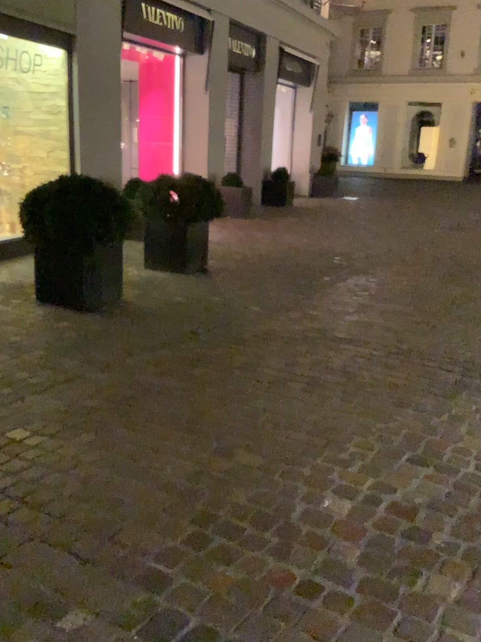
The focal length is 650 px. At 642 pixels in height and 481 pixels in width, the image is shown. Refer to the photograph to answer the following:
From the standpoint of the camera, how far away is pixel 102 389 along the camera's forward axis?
3.56 meters

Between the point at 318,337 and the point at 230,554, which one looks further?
the point at 318,337

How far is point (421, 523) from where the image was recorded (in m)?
2.40

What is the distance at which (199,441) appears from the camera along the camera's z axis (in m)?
2.98

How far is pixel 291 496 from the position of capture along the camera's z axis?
2.54m

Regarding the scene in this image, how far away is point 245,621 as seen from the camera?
189 cm

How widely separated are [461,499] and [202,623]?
3.97ft

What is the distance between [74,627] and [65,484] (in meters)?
0.81

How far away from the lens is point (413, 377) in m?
3.84

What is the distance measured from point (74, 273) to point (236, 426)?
7.50 feet

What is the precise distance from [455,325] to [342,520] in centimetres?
284

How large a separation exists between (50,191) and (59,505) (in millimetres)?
3087

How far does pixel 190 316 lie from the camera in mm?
4964

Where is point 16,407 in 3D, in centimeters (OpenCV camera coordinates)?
(-113, 44, 330)

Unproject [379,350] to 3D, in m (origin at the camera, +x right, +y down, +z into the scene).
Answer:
(0.91, 0.19, 4.29)

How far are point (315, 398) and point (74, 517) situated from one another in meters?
1.54

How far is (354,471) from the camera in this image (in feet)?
9.03

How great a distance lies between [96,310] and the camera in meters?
4.95

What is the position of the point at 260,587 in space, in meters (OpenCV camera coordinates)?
(0.06, 0.83, 2.03)
